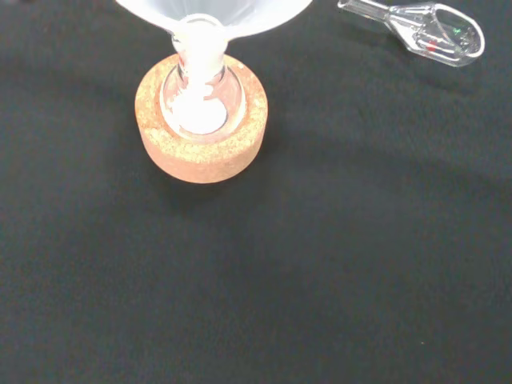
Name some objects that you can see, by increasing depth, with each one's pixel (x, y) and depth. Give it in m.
cork ring stand: [184, 159], 0.278 m
clear glass scoop: [441, 33], 0.352 m

